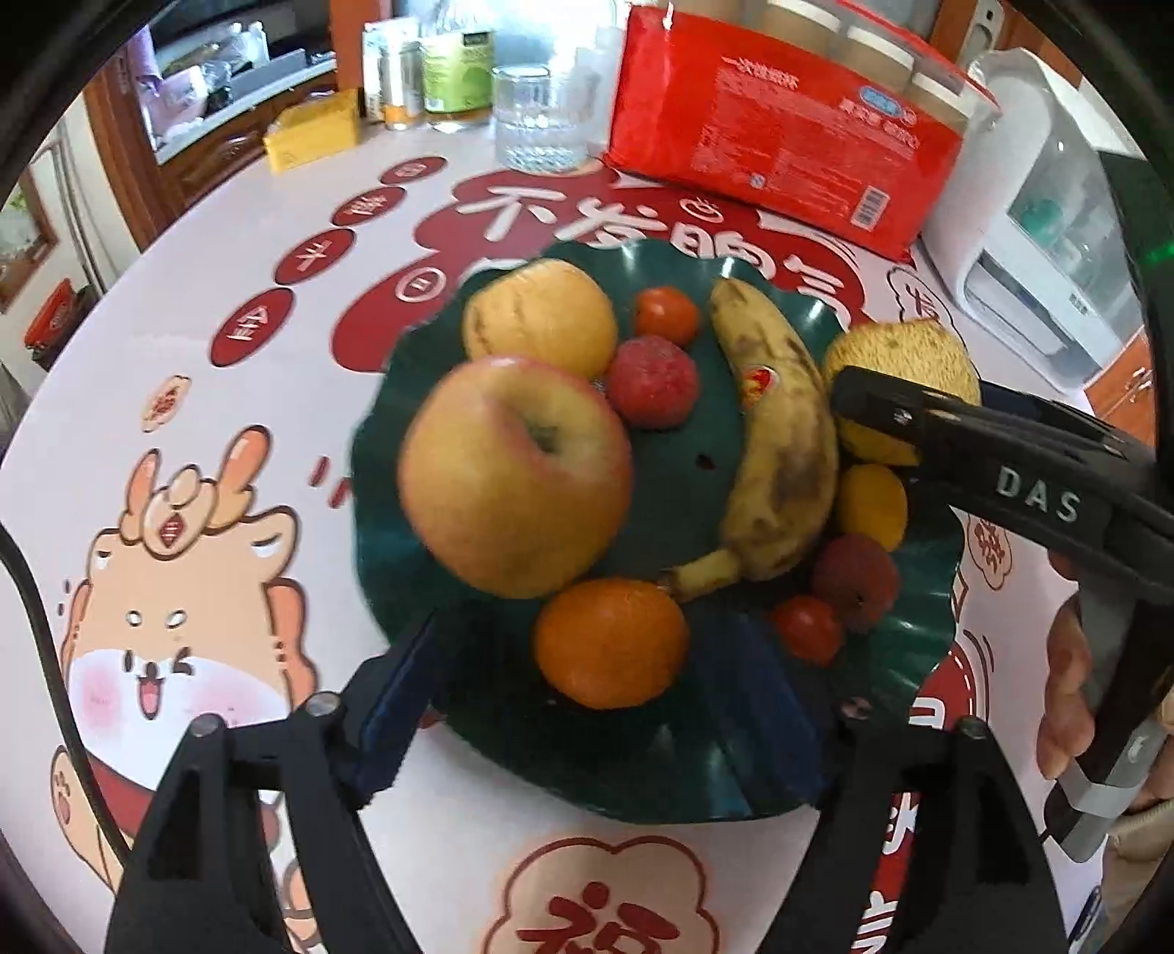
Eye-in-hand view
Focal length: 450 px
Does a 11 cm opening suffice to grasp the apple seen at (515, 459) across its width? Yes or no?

yes

